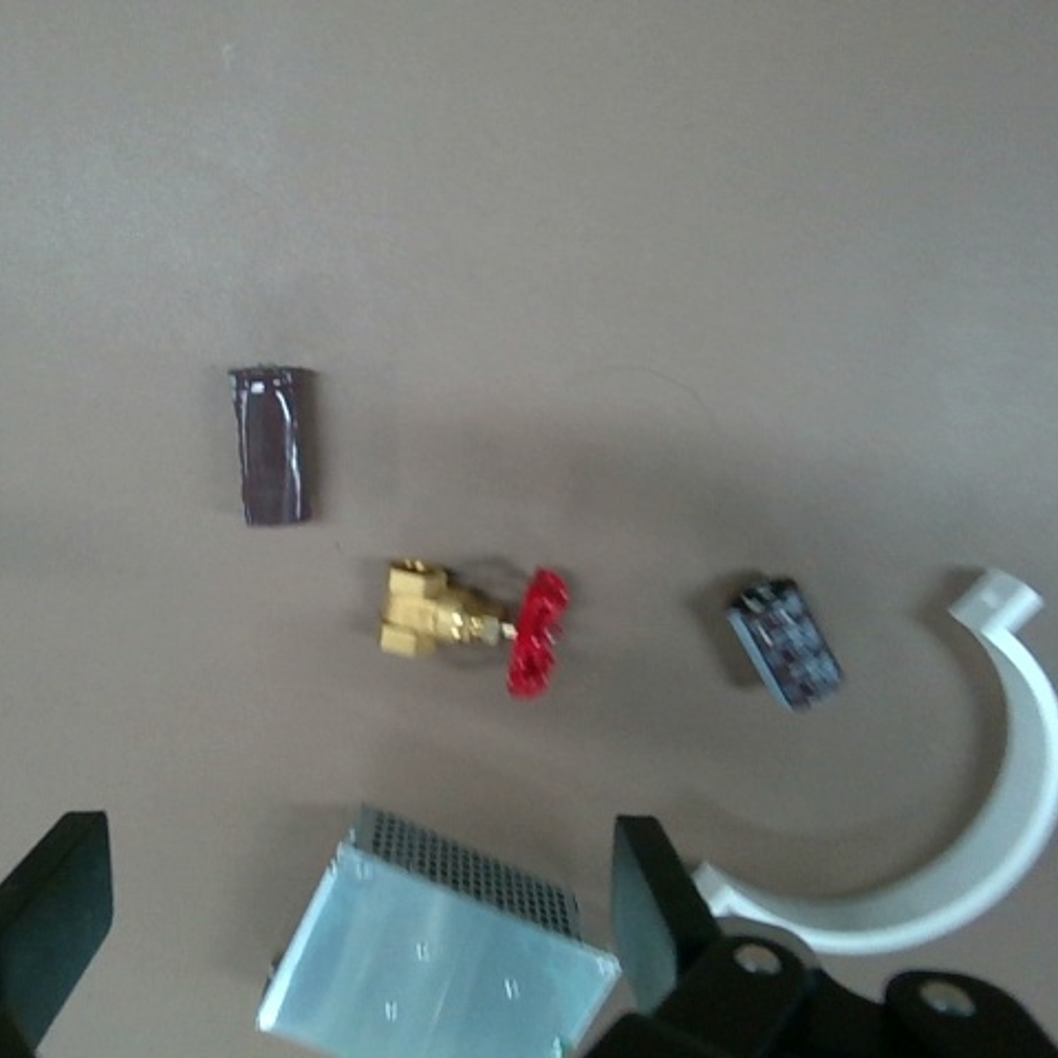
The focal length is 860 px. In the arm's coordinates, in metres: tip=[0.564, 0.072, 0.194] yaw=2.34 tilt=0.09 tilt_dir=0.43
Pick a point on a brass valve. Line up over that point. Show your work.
Brass valve: at (430, 611)
Where the gripper would land: (402, 614)
Gap right in the image ≈ 0.011 m
Gap up in the image ≈ 0.001 m
Image right, in the arm's axes = (cos(yaw), sin(yaw)) = (cos(2.34), sin(2.34)) = (-0.696, 0.718)
Image up, in the arm's axes = (-sin(yaw), cos(yaw)) = (-0.718, -0.696)
Move = gap right × image right + gap up × image up = 0.011 × (-0.696, 0.718) + 0.001 × (-0.718, -0.696) = (-0.008, 0.007) m
Target = tip + move = (0.564, 0.072) + (-0.008, 0.007) = (0.556, 0.079) m
Distance to move = √((-0.008)² + 0.007²) = 0.011 m
Lined up before moving (within 0.02 m)? 0.011 < 0.02, so yes
